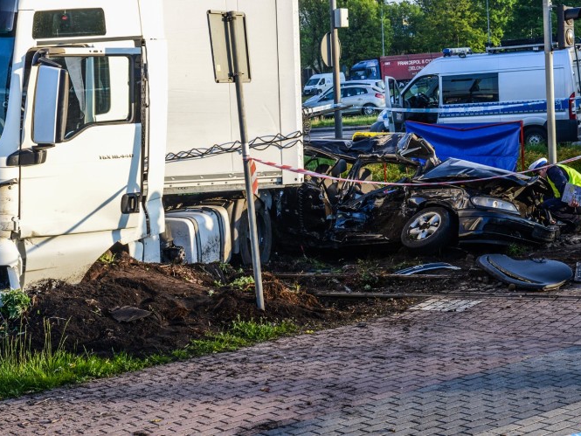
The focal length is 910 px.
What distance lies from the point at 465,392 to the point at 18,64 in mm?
4413

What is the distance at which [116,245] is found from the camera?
8689 mm

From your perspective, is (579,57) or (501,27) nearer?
(579,57)

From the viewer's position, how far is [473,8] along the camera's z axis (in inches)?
2304

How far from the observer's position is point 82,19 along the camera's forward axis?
805 cm

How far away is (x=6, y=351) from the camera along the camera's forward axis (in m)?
7.03

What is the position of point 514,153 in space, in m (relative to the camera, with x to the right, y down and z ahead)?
(4.19, -1.21, 17.14)

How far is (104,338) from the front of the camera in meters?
7.52

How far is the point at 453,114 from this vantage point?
88.2ft

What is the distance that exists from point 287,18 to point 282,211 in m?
2.78

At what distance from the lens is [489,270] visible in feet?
32.0

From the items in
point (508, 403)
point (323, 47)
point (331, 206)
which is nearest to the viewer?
point (508, 403)

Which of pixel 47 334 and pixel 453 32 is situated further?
pixel 453 32

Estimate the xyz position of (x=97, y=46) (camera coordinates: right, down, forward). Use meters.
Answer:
(-1.72, -1.52, 8.07)

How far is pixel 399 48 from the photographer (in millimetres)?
67932

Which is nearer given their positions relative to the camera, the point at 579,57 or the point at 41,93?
the point at 41,93

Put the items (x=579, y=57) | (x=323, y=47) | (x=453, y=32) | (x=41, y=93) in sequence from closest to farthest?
(x=41, y=93), (x=323, y=47), (x=579, y=57), (x=453, y=32)

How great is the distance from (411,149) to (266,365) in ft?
22.7

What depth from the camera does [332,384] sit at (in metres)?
6.34

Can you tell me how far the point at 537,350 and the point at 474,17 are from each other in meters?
52.7

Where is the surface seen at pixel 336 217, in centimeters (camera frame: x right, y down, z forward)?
(64, -1, 1256)

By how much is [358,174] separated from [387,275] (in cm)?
316

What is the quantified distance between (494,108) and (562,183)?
45.2 ft
